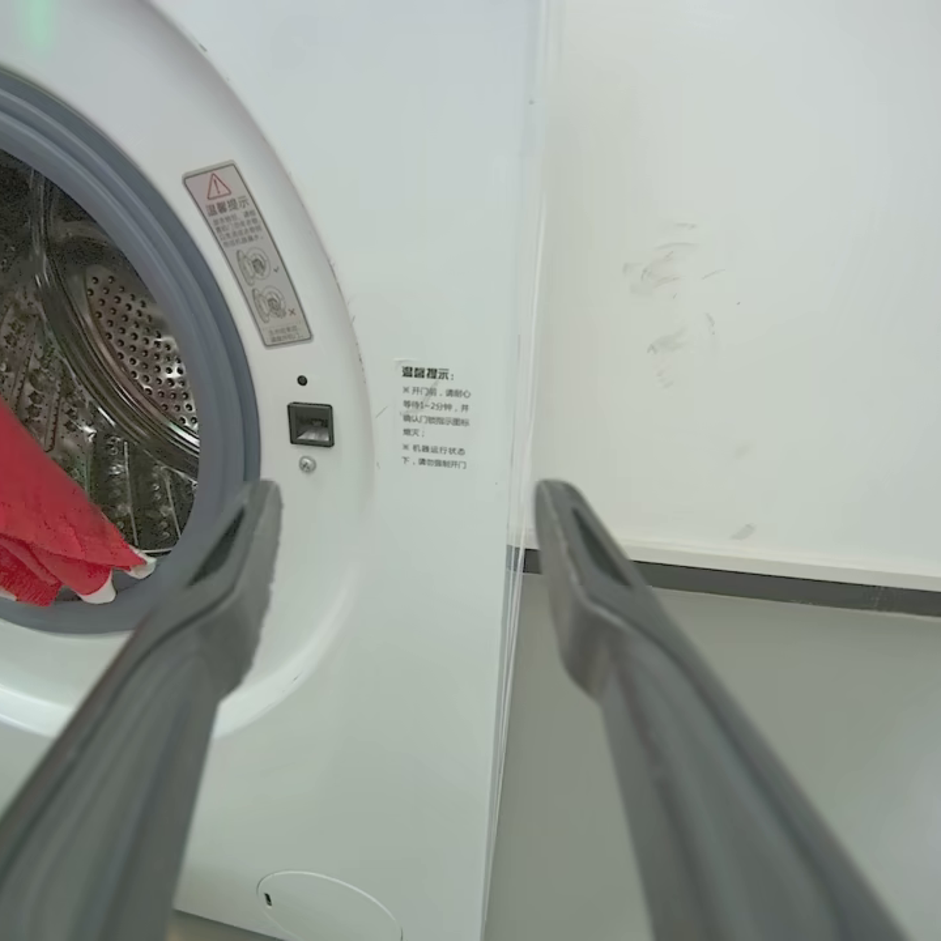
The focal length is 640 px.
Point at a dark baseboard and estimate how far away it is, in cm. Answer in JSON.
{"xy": [787, 586], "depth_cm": 90.1}
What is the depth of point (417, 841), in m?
0.415
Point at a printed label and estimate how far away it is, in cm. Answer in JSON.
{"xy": [218, 187], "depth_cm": 27.9}
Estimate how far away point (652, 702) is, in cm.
7.2
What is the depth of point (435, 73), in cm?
22.5
